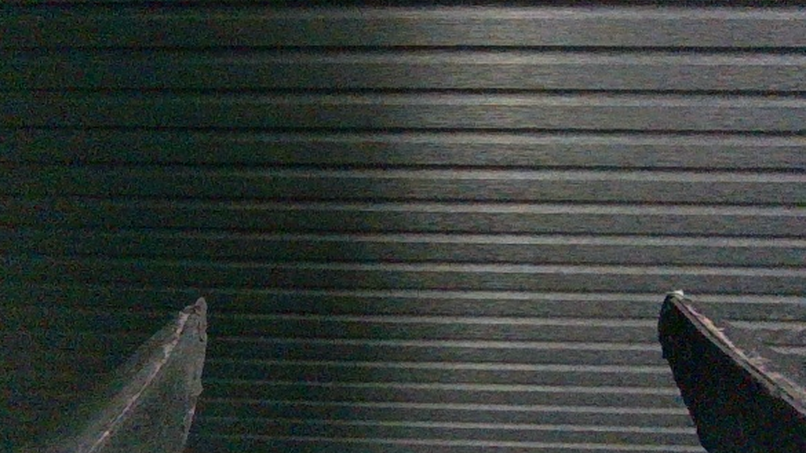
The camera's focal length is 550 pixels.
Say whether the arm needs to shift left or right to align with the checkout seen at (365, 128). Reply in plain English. Left for the checkout seen at (365, 128).
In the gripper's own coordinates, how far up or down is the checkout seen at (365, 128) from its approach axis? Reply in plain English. It's 0.049 m down.
